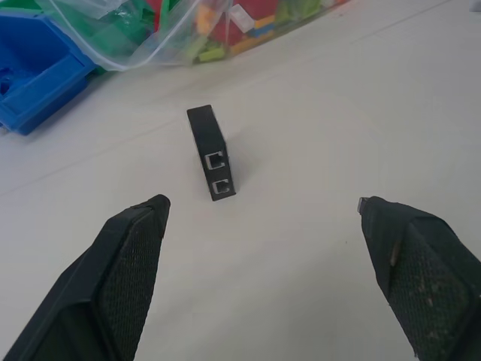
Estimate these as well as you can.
(1) Grasp planning: width of the small black box at (207, 134)? Measure in millimeters. No need to be exact. Number only.
Solution: 18
(2) How long is the small black box at (207, 134) in reality? Measure in millimeters. No need to be exact. Number only.
Solution: 68
(3) What's the distance to the small black box at (207, 134) from the camera position? Measure in millimeters. No need to be exact. Number only.
Solution: 196
